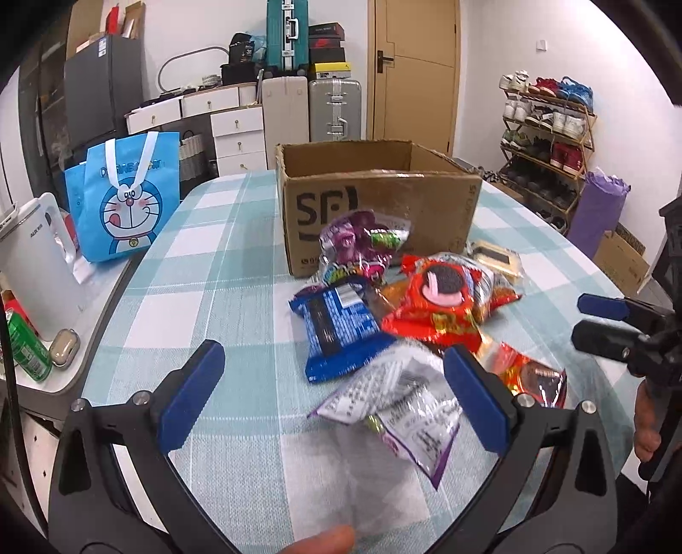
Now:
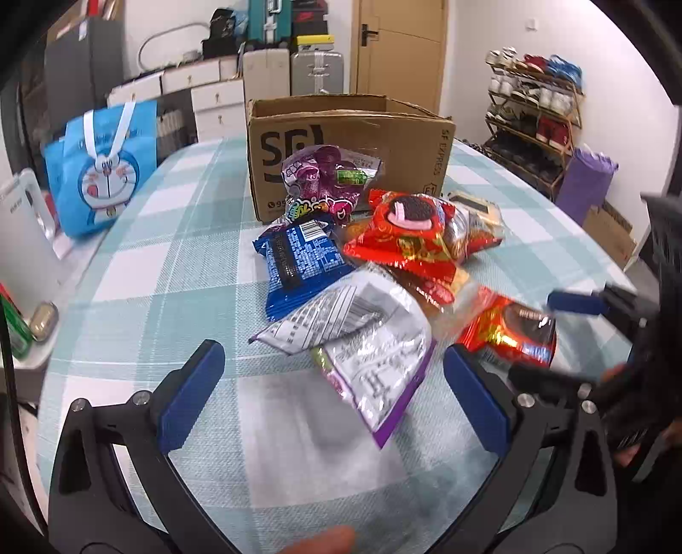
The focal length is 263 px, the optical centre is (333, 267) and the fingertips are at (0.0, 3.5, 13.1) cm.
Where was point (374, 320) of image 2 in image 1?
[417, 387]
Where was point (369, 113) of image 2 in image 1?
[401, 173]
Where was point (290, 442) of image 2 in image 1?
[335, 491]
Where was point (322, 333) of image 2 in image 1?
[376, 404]
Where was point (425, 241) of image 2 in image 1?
[456, 316]
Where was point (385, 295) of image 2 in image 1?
[427, 366]
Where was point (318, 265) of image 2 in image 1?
[356, 332]
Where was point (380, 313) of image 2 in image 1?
[421, 381]
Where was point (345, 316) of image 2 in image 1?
[395, 388]
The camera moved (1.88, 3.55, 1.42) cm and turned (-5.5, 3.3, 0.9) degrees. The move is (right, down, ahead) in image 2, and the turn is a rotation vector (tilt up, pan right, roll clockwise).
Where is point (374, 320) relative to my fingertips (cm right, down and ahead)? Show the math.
Same point in image 1: (417, 387)
Lens distortion: too large to triangulate
Depth by eye ≈ 14.0 cm
Right of the camera = (x - centre x) · depth / focal length = (374 - 333) · 14.0 / 263 = 2.2 cm
Down from the camera = (y - centre y) · depth / focal length = (320 - 267) · 14.0 / 263 = 2.8 cm
Offset = (right, down, depth) - fingertips = (2.2, 2.8, 14.0) - (0.0, 3.5, 13.1) = (2.2, -0.7, 0.9) cm
Between the fingers? maybe
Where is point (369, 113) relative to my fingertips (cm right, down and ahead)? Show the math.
Same point in image 1: (401, 173)
Lens distortion: too large to triangulate
Depth by eye ≈ 23.7 cm
Right of the camera ≈ 3.7 cm
Down from the camera ≈ -15.8 cm
Offset = (right, down, depth) - fingertips = (3.7, -15.8, 23.7) - (0.0, 3.5, 13.1) = (3.7, -19.3, 10.6) cm
Between the fingers? no
